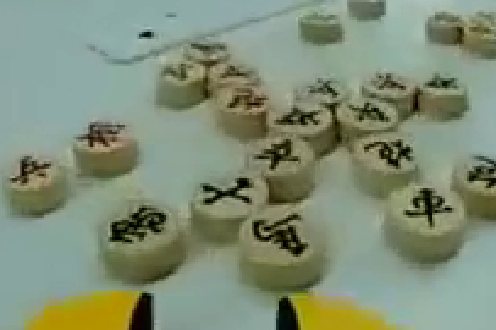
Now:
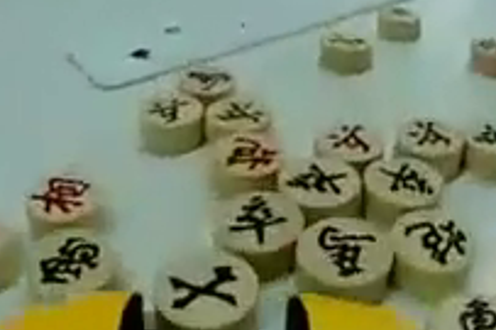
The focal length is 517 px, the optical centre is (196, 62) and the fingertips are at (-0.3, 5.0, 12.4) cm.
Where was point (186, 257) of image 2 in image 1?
[205, 168]
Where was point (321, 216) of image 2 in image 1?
[303, 140]
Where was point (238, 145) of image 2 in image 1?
[236, 94]
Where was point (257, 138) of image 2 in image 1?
[251, 88]
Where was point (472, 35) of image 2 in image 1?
[430, 11]
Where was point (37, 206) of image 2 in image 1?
[82, 143]
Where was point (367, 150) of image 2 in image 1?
[337, 95]
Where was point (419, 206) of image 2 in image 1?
[377, 130]
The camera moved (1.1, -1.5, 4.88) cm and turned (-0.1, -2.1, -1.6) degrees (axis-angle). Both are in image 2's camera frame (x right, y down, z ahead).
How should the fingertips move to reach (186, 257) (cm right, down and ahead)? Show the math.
Match in image 1: (205, 168)
Lens distortion: too large to triangulate
Estimated depth ≈ 13.0 cm
Right of the camera ≈ -0.3 cm
Down from the camera ≈ 5.2 cm
Offset = (right, down, depth) - fingertips = (-0.3, 5.2, 13.0) - (-0.3, 5.0, 12.4) = (0.0, 0.2, 0.6) cm
Between the fingers? maybe
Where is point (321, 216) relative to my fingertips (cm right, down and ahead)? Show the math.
Match in image 1: (303, 140)
Lens distortion: too large to triangulate
Estimated depth ≈ 14.6 cm
Right of the camera ≈ 3.7 cm
Down from the camera ≈ 4.6 cm
Offset = (right, down, depth) - fingertips = (3.7, 4.6, 14.6) - (-0.3, 5.0, 12.4) = (4.0, -0.4, 2.2) cm
Between the fingers? no
